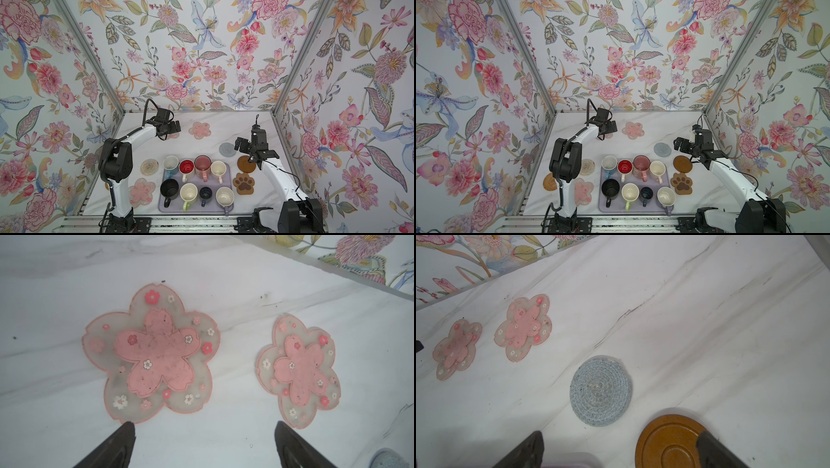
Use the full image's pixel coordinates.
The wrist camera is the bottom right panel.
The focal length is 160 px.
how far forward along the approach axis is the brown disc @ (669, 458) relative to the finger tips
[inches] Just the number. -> 2.4
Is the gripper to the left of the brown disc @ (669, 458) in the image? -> Yep.
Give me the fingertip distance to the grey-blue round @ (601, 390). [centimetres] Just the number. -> 16.9
